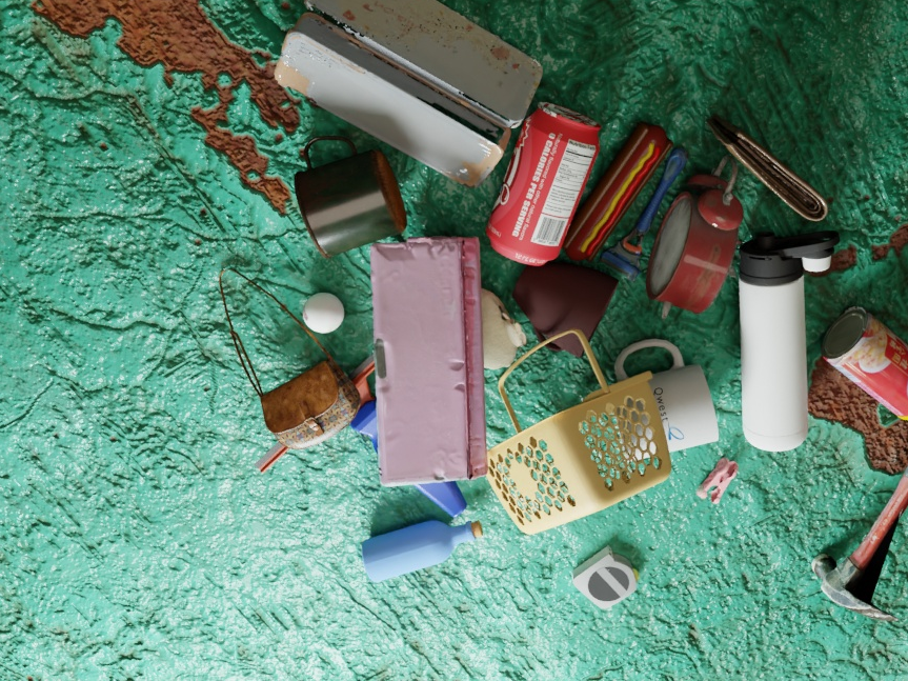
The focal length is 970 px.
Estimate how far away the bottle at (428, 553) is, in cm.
106.4
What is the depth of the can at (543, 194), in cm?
91.3
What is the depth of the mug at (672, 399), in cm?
100.9
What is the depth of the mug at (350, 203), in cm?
90.1
